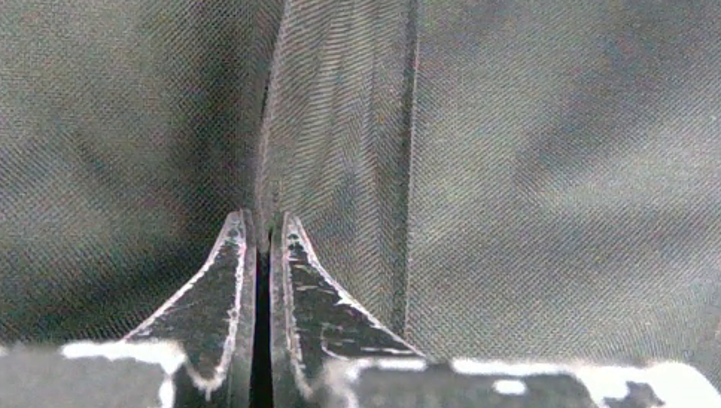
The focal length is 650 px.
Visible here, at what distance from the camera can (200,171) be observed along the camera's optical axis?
6.22 inches

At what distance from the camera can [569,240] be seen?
17.9cm

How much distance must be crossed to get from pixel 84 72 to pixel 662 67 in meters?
0.161

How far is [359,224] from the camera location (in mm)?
167

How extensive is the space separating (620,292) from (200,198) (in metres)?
0.112

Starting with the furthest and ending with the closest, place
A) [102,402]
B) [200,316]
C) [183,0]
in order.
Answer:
[183,0] > [200,316] > [102,402]

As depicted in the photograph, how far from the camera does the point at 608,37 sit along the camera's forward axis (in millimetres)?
197

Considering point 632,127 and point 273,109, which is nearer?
point 273,109

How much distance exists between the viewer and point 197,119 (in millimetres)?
159

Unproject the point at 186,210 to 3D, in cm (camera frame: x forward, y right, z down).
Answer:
(15.5, -4.3, 0.2)

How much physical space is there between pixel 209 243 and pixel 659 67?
0.455ft

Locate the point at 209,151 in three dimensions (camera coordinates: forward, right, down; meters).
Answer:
(0.160, -0.039, -0.013)

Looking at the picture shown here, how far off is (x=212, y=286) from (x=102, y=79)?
75mm

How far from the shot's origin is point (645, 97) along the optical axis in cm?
19.3

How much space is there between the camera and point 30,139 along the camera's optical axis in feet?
0.453

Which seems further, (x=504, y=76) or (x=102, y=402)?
(x=504, y=76)

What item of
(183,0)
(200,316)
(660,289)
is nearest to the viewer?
(200,316)

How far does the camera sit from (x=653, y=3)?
7.92 inches

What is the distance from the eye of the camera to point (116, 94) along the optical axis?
149 mm

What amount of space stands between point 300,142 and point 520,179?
61 mm

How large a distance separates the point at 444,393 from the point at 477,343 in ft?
0.459

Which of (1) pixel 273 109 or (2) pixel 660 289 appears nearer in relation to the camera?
(1) pixel 273 109

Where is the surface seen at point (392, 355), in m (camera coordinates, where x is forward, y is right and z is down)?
(0.078, 0.003, 0.017)
